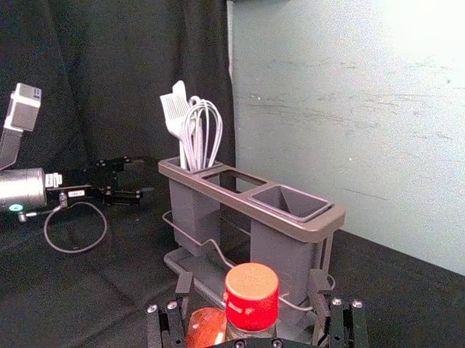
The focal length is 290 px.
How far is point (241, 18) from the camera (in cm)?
89.0
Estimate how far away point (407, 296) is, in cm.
36.7
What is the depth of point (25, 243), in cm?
47.8
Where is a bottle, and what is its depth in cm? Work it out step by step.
Pixel: (251, 296)
Opposite edges: (224, 301), (277, 301)
Span in pixels = 277 - 224 = 53 px
Real span ~ 2.7 cm
Depth = focal length * real span / span in pixels = 290 * 2.7 / 53 = 14.8 cm
